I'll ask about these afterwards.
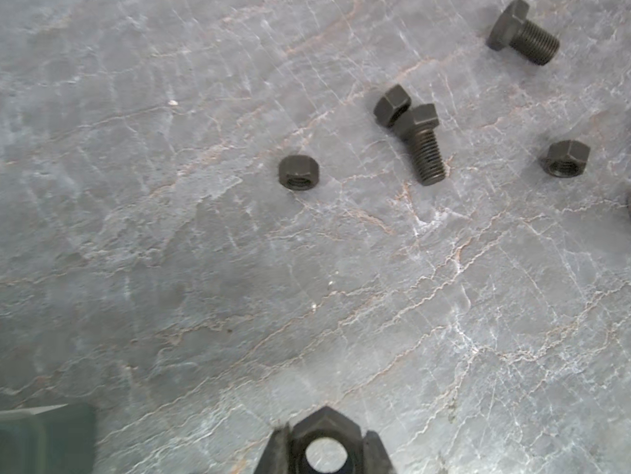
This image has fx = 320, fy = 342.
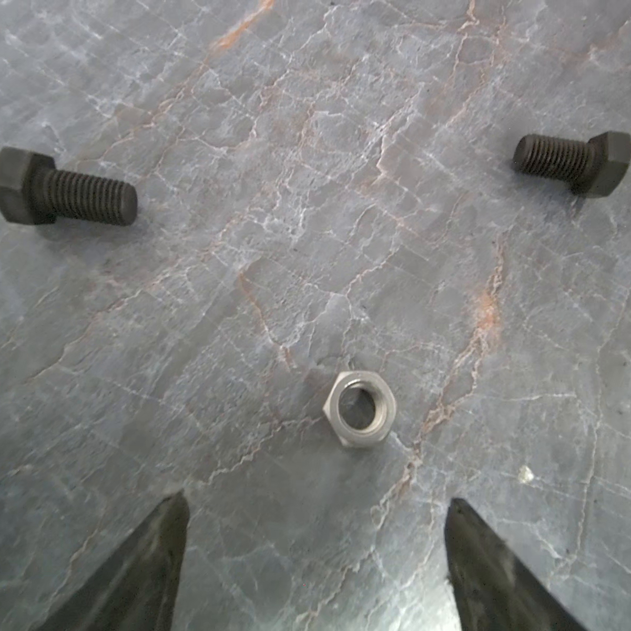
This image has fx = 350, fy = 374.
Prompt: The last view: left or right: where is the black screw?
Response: left

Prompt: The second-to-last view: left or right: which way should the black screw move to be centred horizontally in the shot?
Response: left

